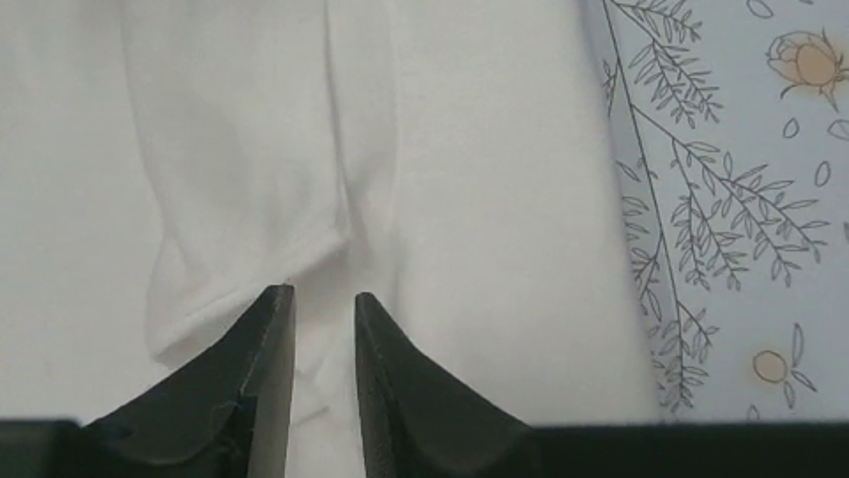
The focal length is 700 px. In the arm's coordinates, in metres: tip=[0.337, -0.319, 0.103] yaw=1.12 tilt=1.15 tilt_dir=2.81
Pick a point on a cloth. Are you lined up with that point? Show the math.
Cloth: pixel (478, 218)
Going straight down, the gripper lands at: (389, 336)
Gap right in the image ≈ 0.030 m
Gap up in the image ≈ 0.036 m
Image right, in the arm's axes = (cos(yaw), sin(yaw)) = (cos(1.12), sin(1.12)) = (0.436, 0.900)
Image up, in the arm's axes = (-sin(yaw), cos(yaw)) = (-0.900, 0.436)
Move = gap right × image right + gap up × image up = 0.030 × (0.436, 0.900) + 0.036 × (-0.900, 0.436) = (-0.019, 0.043) m
Target = tip + move = (0.337, -0.319) + (-0.019, 0.043) = (0.318, -0.276) m
Length of the move = √((-0.019)² + 0.043²) = 0.047 m
Lined up (within 0.02 m)? 0.047 ≥ 0.02, so no
